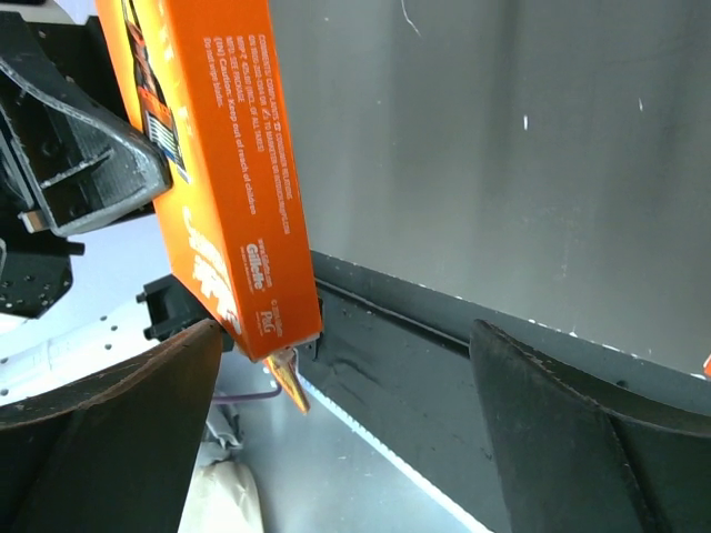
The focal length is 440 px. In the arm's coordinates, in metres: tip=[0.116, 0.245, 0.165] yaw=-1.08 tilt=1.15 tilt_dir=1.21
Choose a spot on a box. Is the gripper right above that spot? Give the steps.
Box: at (211, 167)
Where the gripper would land: (583, 290)
Offset right in the picture ~ 0.013 m (measured parallel to the ground, though from here the point appears left of the landing spot)
Offset up in the picture ~ 0.050 m
Picture right, in the arm's axes = (cos(yaw), sin(yaw)) = (cos(-1.08), sin(-1.08)) = (0.471, -0.882)
Picture up, in the arm's axes = (-sin(yaw), cos(yaw)) = (0.882, 0.471)
Move = offset right * picture right + offset up * picture up = 0.013 * (0.471, -0.882) + 0.050 * (0.882, 0.471) = (0.050, 0.012) m
Goal = tip + move = (0.116, 0.245) + (0.050, 0.012) = (0.166, 0.257) m
Length of the move = sqrt(0.050**2 + 0.012**2) = 0.051 m
Lined up (within 0.02 m)? 0.051 >= 0.02, so no
